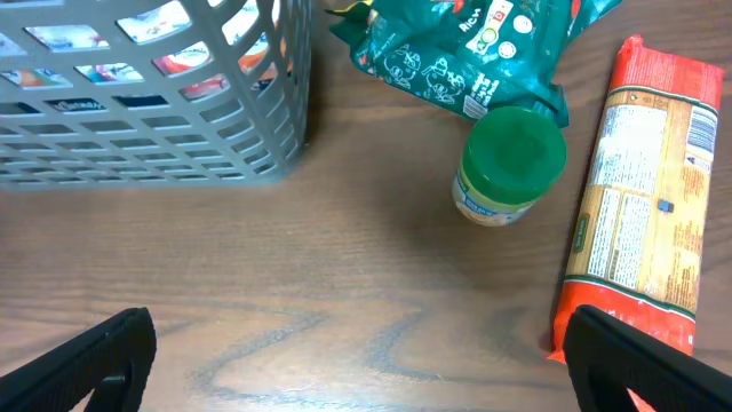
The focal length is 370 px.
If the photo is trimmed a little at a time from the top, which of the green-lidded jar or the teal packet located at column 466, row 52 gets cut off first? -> The teal packet
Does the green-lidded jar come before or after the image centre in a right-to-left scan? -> Before
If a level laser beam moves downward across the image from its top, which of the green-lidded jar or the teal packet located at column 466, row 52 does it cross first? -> The teal packet
